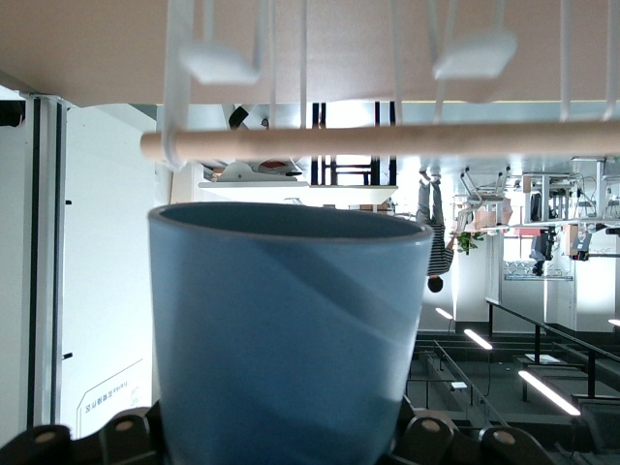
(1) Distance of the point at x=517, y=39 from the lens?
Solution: 15.0 inches
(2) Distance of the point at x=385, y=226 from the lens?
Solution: 5.0 inches
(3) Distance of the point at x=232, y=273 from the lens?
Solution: 3.0 inches
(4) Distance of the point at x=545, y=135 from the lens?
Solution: 5.5 inches
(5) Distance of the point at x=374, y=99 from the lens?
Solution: 21.6 inches
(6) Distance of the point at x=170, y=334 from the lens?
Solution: 3.5 inches
